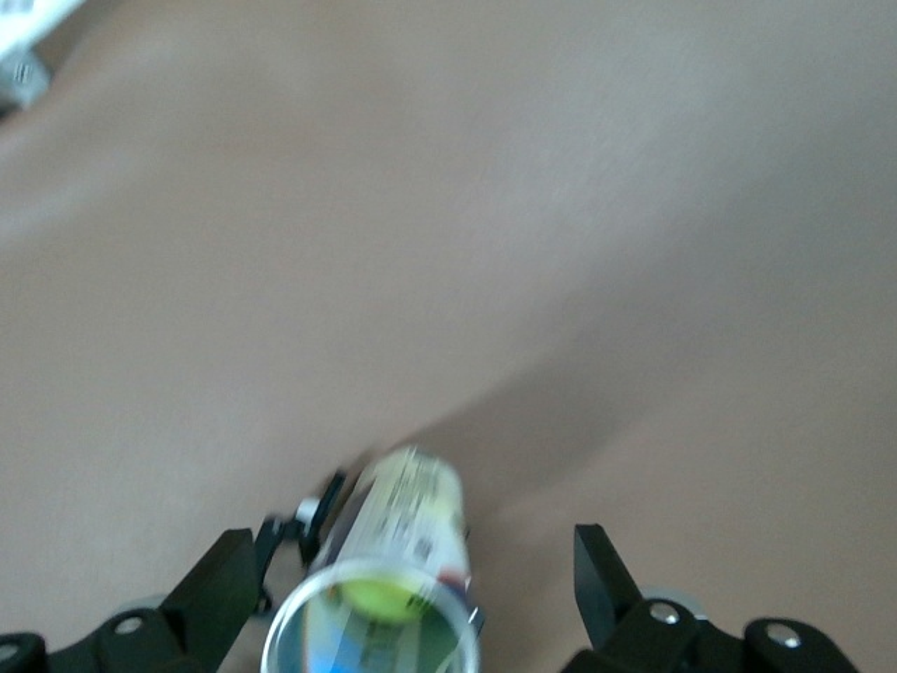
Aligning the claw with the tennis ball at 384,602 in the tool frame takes 0.020 m left and 0.073 m down.
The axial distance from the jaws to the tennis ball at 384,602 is 0.080 m.
